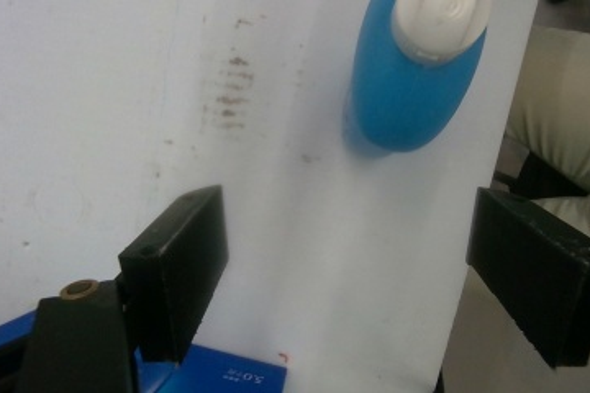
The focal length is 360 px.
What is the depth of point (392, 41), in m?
0.132
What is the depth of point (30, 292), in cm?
34.1
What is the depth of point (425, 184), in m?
0.313
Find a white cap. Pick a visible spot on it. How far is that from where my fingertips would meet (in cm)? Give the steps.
Where the fingertips would meet: at (343, 220), depth ≈ 11.4 cm
White cap: at (440, 27), depth ≈ 11.9 cm
Ahead = object depth - fingertip depth = 11.9 - 11.4 = 0.5 cm
Right of the fingertips ≈ 3.3 cm
Down from the fingertips ≈ -6.5 cm
Distance = sqrt(ahead^2 + right^2 + down^2) = sqrt(0.5^2 + 3.3^2 + (-6.5)^2) = 7.3 cm
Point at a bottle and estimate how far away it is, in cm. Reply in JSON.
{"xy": [420, 45], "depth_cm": 12.4}
